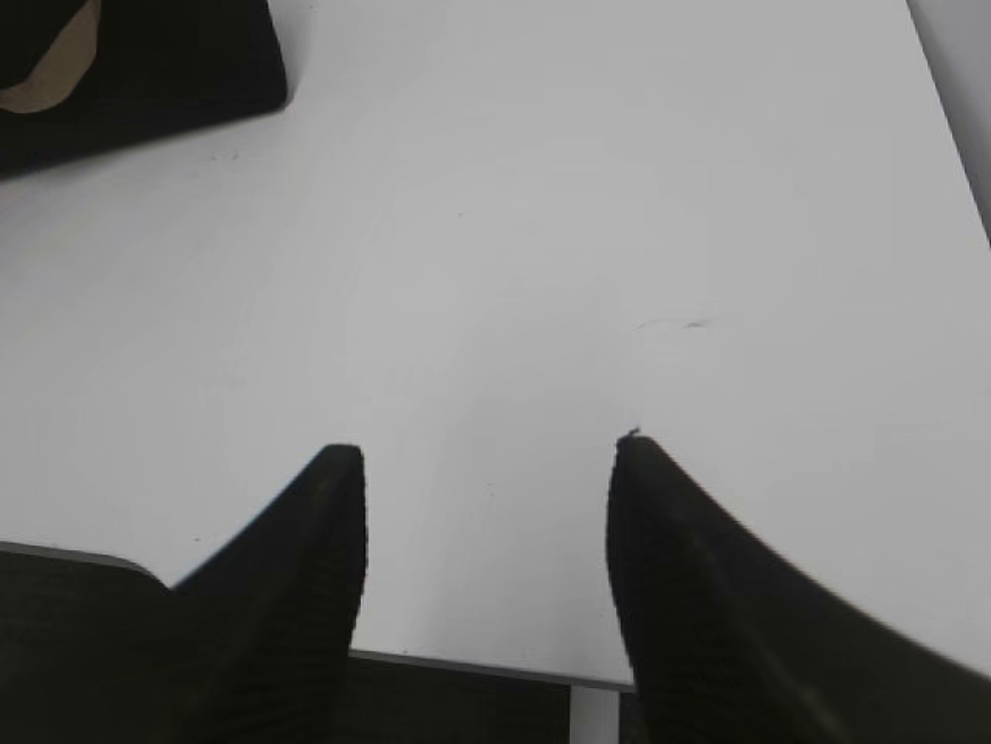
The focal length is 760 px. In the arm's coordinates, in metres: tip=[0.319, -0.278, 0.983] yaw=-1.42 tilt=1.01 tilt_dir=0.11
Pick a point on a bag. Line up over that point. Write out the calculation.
Bag: pixel (140, 68)
Where the gripper would land: (454, 708)
Gap right in the picture ≈ -0.173 m
Gap up in the picture ≈ 0.307 m
Picture right, in the arm's axes = (cos(yaw), sin(yaw)) = (cos(-1.42), sin(-1.42)) = (0.150, -0.989)
Picture up, in the arm's axes = (-sin(yaw), cos(yaw)) = (0.989, 0.150)
Move = gap right × picture right + gap up × picture up = -0.173 × (0.150, -0.989) + 0.307 × (0.989, 0.150) = (0.278, 0.217) m
Goal = tip + move = (0.319, -0.278) + (0.278, 0.217) = (0.597, -0.061) m
Distance to move = √(0.278² + 0.217²) = 0.353 m
Lined up before the move (within 0.02 m)? 0.353 ≥ 0.02, so no
